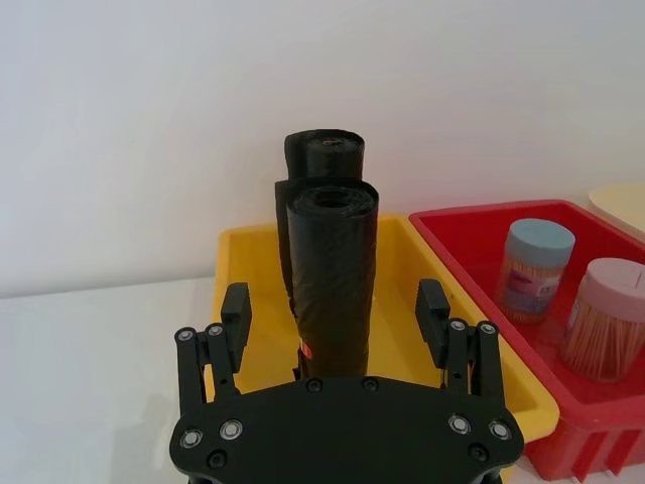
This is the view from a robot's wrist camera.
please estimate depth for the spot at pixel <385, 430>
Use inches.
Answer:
It's roughly 4.1 in from the lens.
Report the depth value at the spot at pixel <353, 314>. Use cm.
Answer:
21.5 cm, roughly.
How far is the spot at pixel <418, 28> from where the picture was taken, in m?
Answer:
Around 0.350 m.
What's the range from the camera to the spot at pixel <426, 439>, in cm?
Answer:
10.1 cm from the camera.
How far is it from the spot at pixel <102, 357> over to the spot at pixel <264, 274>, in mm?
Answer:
I'd say 154 mm.
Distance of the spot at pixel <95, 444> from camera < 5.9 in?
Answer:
no
